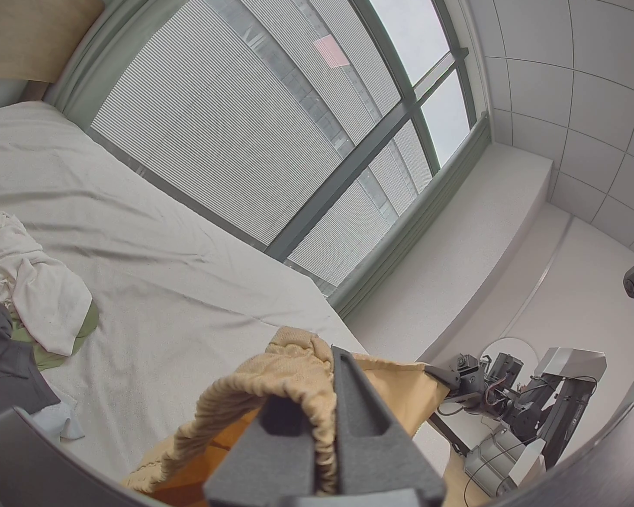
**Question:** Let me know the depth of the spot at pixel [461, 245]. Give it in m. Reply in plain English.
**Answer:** It's 1.84 m away.

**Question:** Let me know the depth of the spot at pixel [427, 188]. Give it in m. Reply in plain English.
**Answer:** It's 1.87 m away.

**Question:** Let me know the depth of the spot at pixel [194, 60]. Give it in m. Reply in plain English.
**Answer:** It's 0.75 m away.

